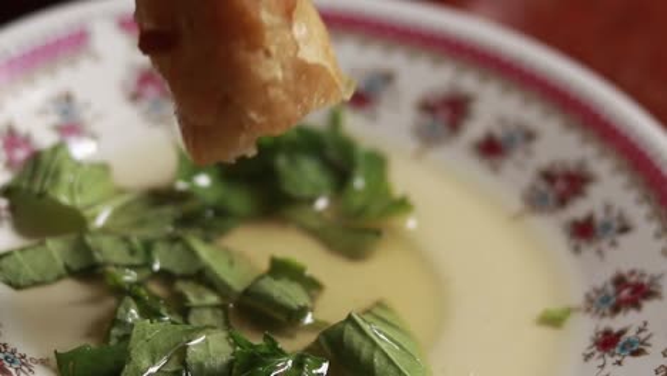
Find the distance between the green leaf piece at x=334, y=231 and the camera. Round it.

39cm

